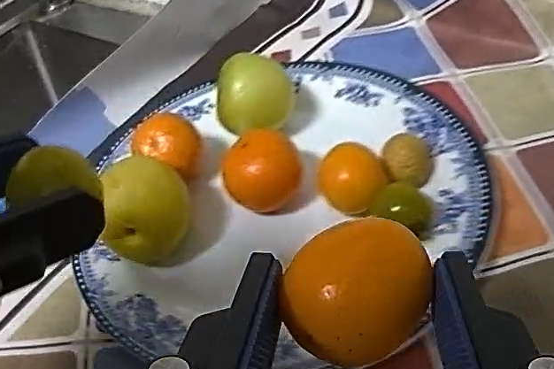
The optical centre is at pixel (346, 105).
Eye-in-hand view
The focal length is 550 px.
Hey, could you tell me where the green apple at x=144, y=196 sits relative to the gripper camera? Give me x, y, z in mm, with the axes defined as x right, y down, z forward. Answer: -95, 34, 232
